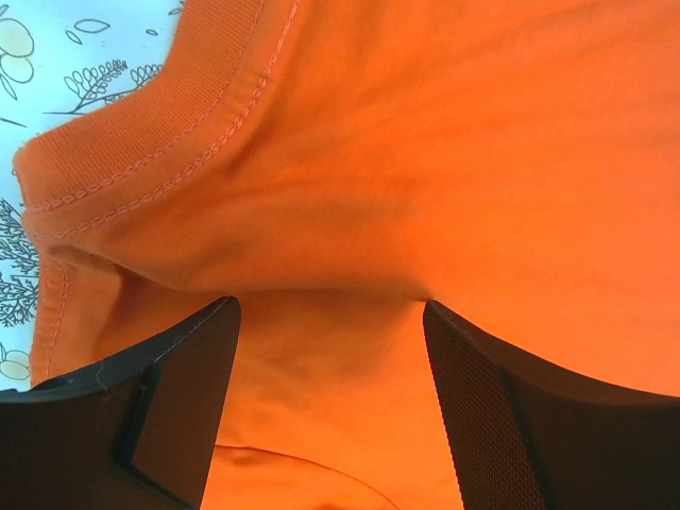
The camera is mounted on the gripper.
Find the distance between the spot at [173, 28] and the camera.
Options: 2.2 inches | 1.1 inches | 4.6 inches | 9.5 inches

4.6 inches

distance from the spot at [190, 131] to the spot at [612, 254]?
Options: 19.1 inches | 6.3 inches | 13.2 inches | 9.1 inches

6.3 inches

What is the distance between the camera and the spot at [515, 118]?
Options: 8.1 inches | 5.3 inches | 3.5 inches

5.3 inches

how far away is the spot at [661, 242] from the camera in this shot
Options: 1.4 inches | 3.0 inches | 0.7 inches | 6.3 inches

6.3 inches

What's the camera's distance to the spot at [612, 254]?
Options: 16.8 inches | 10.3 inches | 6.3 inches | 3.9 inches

6.3 inches

